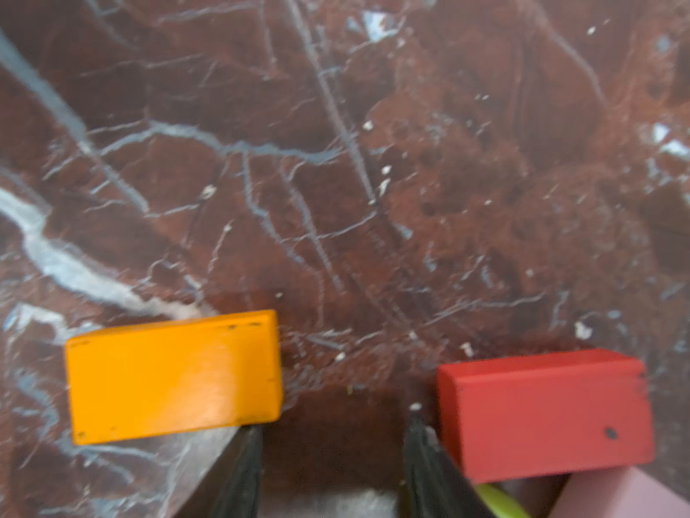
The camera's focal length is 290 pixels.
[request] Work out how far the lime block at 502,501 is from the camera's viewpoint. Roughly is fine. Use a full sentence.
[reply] Along the camera's viewing axis, the lime block at 502,501 is 9 cm out.
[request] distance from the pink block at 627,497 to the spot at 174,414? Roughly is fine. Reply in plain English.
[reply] Straight-line distance, the pink block at 627,497 to the spot at 174,414: 14 cm.
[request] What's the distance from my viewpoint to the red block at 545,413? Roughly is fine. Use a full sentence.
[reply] The depth at the red block at 545,413 is 9 cm.
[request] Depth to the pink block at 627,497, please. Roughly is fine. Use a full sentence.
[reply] The camera sees the pink block at 627,497 at a depth of 9 cm.
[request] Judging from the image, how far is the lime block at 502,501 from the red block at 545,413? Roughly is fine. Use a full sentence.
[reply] The actual distance between the lime block at 502,501 and the red block at 545,413 is close to 3 cm.
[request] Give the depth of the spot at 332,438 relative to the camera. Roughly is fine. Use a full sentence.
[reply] The spot at 332,438 is at a depth of 10 cm.
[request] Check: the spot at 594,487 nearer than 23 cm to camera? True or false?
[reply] True
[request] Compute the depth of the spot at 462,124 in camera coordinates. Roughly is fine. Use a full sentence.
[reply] From where the picture was taken, the spot at 462,124 is about 11 cm away.
